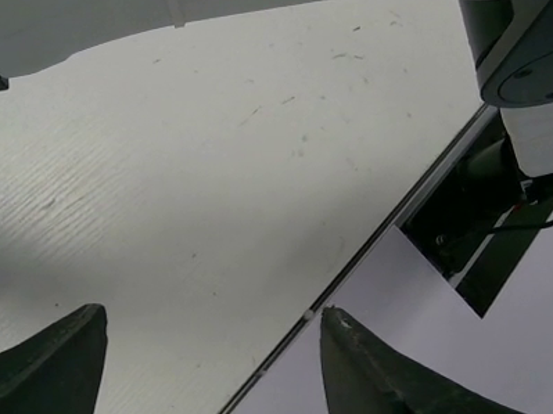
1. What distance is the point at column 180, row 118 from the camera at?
479 millimeters.
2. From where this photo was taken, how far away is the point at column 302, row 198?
499 millimeters.
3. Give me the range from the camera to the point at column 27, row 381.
89 millimeters.
